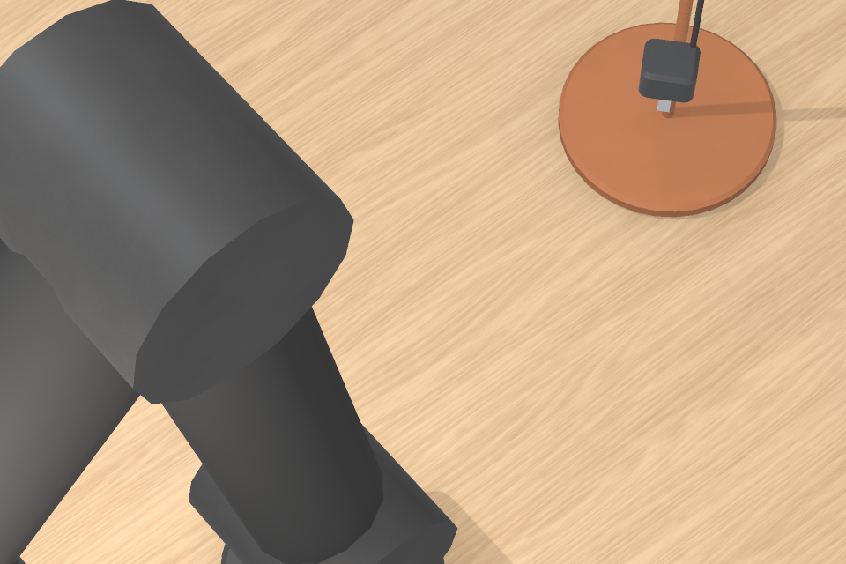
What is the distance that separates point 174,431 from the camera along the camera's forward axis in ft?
4.686

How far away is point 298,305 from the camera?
85.8 centimetres

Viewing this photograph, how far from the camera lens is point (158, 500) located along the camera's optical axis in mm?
1408

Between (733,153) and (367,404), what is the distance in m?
0.305

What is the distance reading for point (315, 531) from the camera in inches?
45.24

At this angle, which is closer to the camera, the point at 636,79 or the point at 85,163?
the point at 85,163

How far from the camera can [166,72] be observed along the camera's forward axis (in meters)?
0.814

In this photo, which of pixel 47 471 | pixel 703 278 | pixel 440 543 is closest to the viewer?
pixel 47 471

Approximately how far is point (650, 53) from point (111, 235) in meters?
0.396

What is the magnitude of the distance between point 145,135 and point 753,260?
755mm

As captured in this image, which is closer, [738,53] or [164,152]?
[164,152]

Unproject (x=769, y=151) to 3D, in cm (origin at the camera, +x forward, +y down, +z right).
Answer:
(149.7, -8.9, 23.7)

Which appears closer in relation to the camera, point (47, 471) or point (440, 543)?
point (47, 471)

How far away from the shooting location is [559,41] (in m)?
1.552

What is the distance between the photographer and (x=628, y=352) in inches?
56.97

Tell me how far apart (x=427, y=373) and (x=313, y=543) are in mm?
294

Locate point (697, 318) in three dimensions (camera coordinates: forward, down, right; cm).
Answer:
(145.7, 2.4, 18.2)

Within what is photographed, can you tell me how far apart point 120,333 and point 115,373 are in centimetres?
5.2

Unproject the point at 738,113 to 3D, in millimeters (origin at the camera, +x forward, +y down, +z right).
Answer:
(1508, -116, 217)

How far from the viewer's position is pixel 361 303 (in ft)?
4.809

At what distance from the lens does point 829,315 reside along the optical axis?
1456 mm

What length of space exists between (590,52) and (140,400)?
396 mm

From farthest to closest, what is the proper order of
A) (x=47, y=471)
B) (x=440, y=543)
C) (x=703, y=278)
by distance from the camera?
(x=703, y=278), (x=440, y=543), (x=47, y=471)
